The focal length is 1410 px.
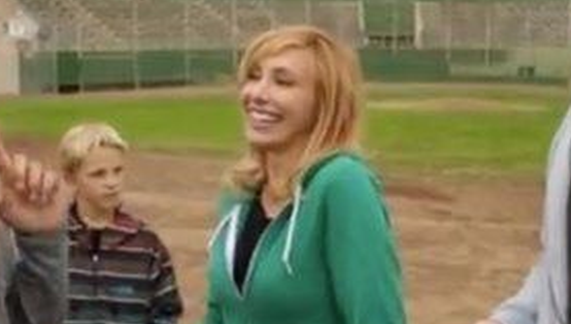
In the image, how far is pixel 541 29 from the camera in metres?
39.6

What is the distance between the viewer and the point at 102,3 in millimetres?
36805

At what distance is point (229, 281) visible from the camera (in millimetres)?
3470

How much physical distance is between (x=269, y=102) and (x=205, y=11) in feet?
120

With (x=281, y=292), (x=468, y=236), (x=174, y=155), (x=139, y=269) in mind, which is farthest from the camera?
(x=174, y=155)

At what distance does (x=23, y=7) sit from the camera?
115 ft

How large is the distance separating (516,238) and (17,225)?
33.2 ft

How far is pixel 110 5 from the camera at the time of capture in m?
37.1

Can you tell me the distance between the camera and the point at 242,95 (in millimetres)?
3581

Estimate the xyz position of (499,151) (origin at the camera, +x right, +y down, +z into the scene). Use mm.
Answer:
(3037, -146, 19968)

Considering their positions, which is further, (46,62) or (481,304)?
(46,62)

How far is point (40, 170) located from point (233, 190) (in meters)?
0.91

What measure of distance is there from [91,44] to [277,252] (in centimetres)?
3292

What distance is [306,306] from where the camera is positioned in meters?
3.33

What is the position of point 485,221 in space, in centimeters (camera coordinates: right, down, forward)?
(191, 57, 1346)

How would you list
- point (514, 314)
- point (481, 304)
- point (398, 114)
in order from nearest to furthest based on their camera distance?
point (514, 314) → point (481, 304) → point (398, 114)

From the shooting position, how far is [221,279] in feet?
11.5

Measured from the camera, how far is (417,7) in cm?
4074

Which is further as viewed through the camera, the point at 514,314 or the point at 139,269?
the point at 139,269

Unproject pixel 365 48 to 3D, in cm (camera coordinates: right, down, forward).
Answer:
(228, -322, 3999)

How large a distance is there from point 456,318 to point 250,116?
592 centimetres

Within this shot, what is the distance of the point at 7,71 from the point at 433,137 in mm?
14254

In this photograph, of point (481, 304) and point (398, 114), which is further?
point (398, 114)
